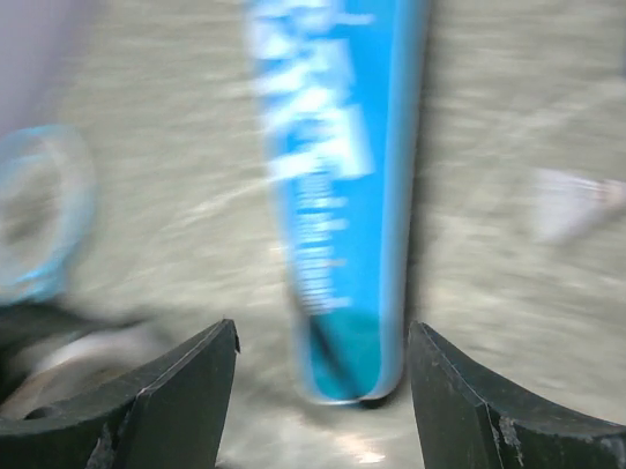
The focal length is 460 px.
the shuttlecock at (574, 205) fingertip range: 341 millimeters
